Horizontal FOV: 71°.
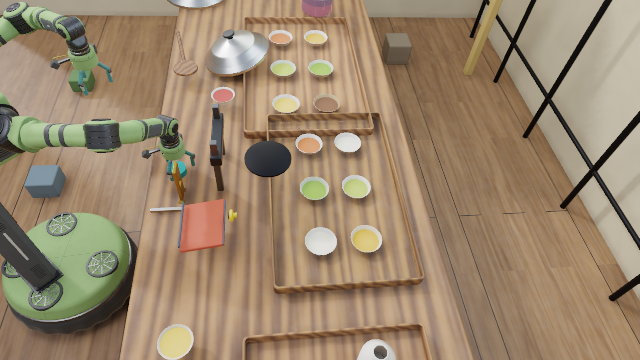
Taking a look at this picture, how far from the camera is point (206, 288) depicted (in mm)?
1433

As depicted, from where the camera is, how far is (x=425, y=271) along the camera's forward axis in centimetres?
152.7

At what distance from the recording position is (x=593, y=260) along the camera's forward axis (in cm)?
252.2

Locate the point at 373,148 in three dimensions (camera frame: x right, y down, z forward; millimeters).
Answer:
(224, -132, 1864)

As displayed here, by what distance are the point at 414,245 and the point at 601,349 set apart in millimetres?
1394

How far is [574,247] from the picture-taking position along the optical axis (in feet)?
8.43

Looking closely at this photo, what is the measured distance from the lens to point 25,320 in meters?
1.96

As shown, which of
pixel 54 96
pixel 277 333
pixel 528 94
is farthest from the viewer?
pixel 528 94

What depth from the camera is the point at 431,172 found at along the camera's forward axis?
9.352 ft

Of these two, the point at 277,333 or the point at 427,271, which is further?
the point at 427,271

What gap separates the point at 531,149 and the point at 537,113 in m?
0.25

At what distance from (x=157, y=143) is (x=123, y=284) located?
0.75m

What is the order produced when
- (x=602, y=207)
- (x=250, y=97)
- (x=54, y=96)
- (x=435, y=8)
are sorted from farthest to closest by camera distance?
1. (x=435, y=8)
2. (x=54, y=96)
3. (x=602, y=207)
4. (x=250, y=97)

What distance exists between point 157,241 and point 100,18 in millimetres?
2894

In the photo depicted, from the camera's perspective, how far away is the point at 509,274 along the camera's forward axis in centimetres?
242.8

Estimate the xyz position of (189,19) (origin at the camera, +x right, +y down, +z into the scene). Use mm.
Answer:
(-694, -853, 2367)

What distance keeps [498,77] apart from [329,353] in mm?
2826

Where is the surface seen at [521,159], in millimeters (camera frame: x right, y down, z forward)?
(1348, -137, 2979)

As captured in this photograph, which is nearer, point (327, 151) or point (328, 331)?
point (328, 331)

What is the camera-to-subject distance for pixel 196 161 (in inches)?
69.31

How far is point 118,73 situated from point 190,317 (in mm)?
2459

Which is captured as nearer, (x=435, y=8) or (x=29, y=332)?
(x=29, y=332)

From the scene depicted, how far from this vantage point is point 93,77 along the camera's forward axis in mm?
3122
